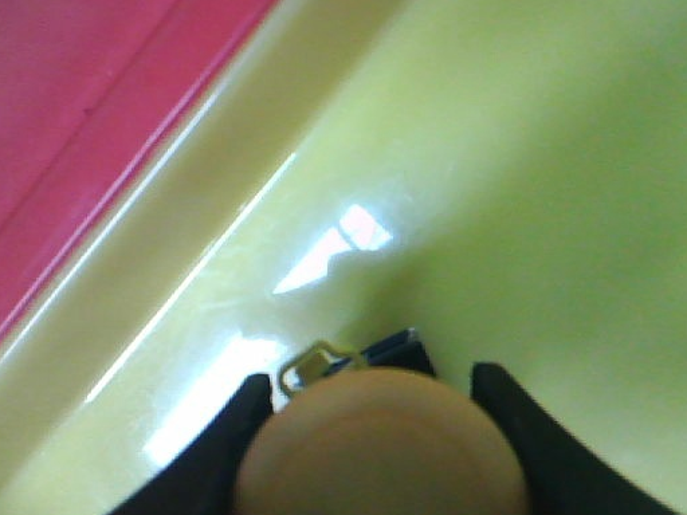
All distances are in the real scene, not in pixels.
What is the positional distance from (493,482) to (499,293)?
76mm

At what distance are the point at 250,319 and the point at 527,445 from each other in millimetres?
90

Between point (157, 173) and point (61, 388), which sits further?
point (61, 388)

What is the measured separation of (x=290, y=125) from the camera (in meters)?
0.153

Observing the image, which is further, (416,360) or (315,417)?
(416,360)

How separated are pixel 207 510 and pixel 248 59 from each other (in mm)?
94

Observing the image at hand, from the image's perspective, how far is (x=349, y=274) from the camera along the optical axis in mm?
157

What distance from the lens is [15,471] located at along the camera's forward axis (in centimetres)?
17.8

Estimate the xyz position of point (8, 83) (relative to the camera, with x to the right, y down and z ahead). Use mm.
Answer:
(-81, -42, 165)

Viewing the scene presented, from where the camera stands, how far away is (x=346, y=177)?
0.154m

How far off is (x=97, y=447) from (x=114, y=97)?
0.088m

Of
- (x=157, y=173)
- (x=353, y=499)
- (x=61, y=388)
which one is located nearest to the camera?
(x=353, y=499)

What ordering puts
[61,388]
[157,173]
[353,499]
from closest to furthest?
[353,499] → [157,173] → [61,388]

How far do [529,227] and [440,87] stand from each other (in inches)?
1.50

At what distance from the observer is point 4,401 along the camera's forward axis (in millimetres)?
158

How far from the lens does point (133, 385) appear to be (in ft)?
0.554

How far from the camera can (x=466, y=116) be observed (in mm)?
149

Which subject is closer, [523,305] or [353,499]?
[353,499]

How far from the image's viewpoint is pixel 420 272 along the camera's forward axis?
0.155m

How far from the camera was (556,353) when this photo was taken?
0.152 m

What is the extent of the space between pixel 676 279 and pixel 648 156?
0.094 ft

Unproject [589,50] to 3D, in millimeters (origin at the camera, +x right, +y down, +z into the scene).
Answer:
(55, -46, 143)

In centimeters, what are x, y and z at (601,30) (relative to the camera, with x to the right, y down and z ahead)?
(5.7, -5.0, 14.2)
